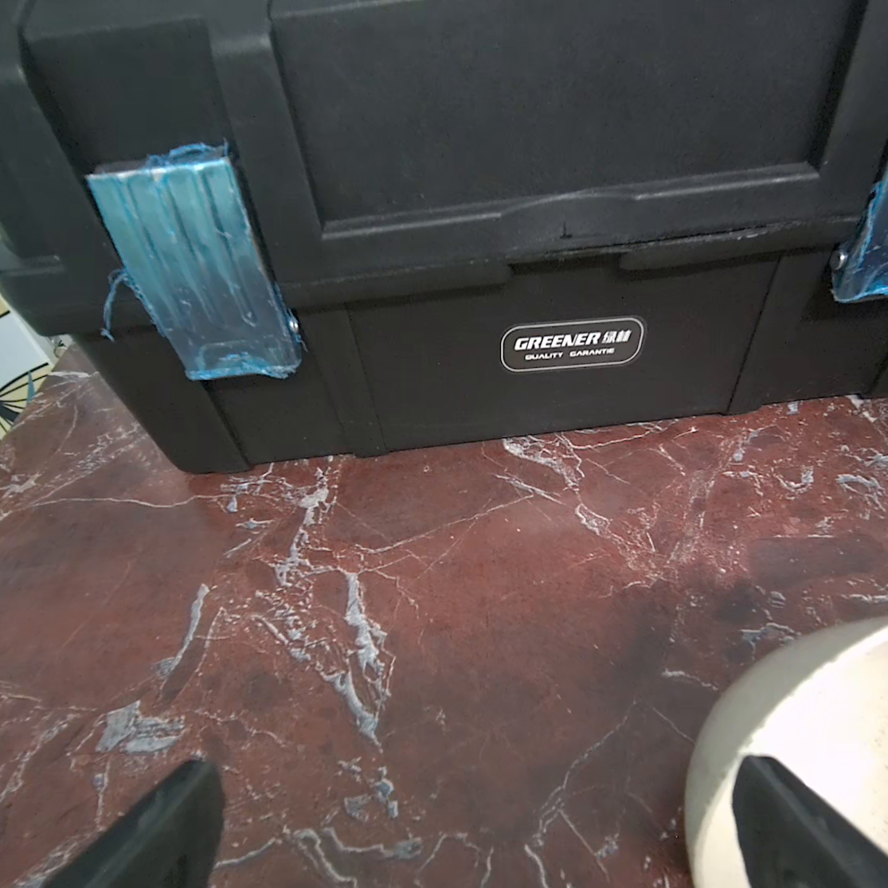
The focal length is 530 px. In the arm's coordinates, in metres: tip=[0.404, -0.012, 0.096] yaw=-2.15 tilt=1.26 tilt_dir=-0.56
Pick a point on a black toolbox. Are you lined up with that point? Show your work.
Black toolbox: pixel (541, 205)
Where the gripper would land if lowered straight down: (494, 882)
Error right in the image ≈ 0.024 m
Error up in the image ≈ 0.157 m
Image right, in the arm's axes = (cos(yaw), sin(yaw)) = (cos(-2.15), sin(-2.15)) = (-0.547, -0.837)
Image up, in the arm's axes = (-sin(yaw), cos(yaw)) = (0.837, -0.547)
Move = error right × image right + error up × image up = 0.024 × (-0.547, -0.837) + 0.157 × (0.837, -0.547) = (0.118, -0.106) m
New position = tip + move = (0.404, -0.012) + (0.118, -0.106) = (0.522, -0.118) m
Length of the move = √(0.118² + (-0.106)²) = 0.159 m
Lined up (within 0.02 m)? 0.159 ≥ 0.02, so no
